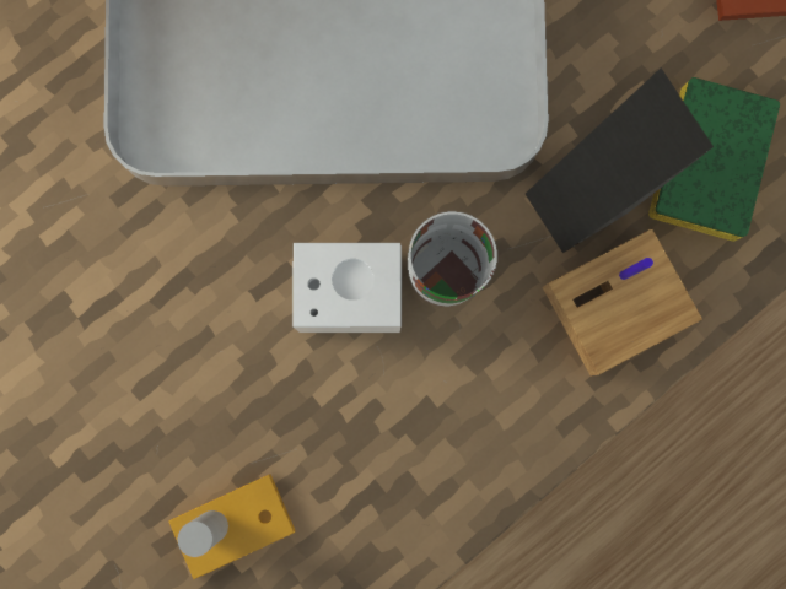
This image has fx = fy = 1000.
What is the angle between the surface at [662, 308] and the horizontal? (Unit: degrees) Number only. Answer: 0
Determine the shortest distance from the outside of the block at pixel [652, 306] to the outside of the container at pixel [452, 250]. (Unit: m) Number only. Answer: 0.045
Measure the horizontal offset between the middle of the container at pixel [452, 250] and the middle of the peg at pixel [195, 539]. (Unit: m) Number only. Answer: 0.249
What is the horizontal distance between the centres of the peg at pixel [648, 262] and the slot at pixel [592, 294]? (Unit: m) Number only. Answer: 0.026
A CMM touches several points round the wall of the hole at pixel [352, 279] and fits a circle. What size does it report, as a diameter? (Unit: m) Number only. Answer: 0.029
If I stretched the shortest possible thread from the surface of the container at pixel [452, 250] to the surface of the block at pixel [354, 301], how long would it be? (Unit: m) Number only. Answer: 0.005
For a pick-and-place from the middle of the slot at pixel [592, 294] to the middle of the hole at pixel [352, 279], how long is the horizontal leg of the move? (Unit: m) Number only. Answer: 0.170
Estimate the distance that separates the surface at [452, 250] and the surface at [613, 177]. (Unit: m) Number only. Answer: 0.145
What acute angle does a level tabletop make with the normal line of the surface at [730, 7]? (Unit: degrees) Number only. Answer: 88
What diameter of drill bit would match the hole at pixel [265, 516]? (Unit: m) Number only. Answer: 0.010
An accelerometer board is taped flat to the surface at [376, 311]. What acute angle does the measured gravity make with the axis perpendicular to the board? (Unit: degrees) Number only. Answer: 0
